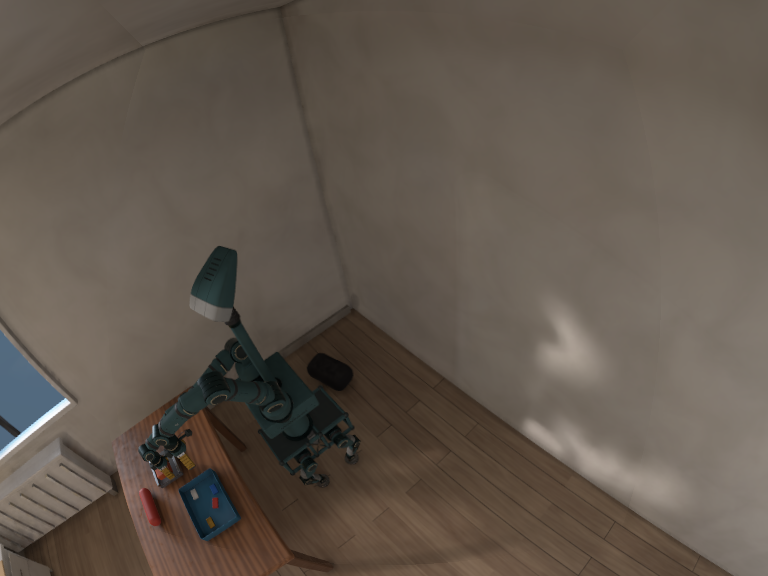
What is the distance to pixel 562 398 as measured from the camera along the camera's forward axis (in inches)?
64.86

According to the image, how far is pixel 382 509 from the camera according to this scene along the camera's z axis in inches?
75.12

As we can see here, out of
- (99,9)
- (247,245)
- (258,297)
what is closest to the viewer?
(99,9)

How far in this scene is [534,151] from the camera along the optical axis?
1097mm

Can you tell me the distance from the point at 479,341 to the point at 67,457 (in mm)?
3013

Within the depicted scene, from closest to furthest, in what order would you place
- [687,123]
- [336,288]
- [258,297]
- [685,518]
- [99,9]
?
[99,9] < [687,123] < [685,518] < [258,297] < [336,288]

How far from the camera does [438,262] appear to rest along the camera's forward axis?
1904mm

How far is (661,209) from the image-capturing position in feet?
2.713

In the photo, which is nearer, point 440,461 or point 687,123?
point 687,123

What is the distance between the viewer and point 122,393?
2.007 m

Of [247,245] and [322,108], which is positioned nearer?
[322,108]

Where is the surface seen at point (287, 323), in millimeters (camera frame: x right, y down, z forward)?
(-802, 295, 2850)

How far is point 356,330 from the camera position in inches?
121.74

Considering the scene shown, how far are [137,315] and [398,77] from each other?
81.93 inches

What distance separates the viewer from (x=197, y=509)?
127.6 cm

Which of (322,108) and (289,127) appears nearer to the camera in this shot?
(322,108)

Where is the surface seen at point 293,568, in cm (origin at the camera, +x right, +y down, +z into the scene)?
(-55.6, 172.3, 163.8)

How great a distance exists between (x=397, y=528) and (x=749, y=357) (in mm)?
2006

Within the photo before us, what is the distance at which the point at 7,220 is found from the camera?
1092 mm

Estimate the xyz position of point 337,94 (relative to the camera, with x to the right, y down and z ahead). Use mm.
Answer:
(-258, -1073, 1744)

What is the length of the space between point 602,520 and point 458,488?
3.233ft

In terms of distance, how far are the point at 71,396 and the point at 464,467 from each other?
2.741 m

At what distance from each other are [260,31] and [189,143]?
805 mm
